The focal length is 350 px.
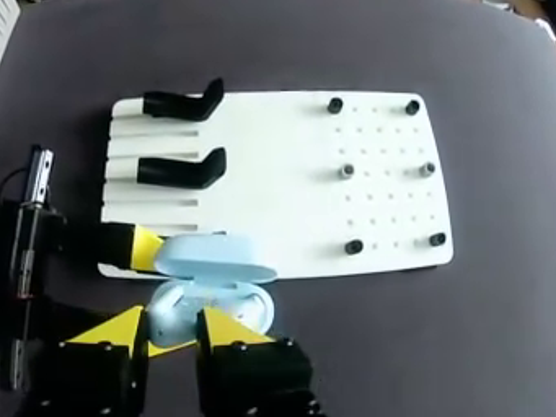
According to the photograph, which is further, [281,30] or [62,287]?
[281,30]

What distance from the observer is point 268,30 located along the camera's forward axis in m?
0.324

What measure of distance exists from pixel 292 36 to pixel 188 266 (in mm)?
285

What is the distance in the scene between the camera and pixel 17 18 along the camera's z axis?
1.007 ft

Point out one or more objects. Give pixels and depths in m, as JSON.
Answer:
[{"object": "light-blue earbud case", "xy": [206, 251], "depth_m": 0.123}, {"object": "white board", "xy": [284, 176], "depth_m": 0.276}]

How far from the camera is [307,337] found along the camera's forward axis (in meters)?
0.256

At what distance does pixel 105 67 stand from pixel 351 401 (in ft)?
1.265

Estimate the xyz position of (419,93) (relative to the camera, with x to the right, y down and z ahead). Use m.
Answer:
(0.153, -0.112, 0.322)

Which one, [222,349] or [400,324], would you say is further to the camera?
[400,324]

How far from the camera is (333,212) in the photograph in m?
0.273

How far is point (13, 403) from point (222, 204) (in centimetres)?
26.5

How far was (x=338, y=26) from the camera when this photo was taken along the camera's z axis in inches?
13.16

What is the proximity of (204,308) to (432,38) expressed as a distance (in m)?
0.396

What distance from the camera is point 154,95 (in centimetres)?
25.6

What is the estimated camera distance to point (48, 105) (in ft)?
0.917

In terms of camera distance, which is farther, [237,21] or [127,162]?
[237,21]

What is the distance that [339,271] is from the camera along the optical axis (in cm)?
26.3

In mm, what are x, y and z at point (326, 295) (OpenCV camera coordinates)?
(41, 68, 265)
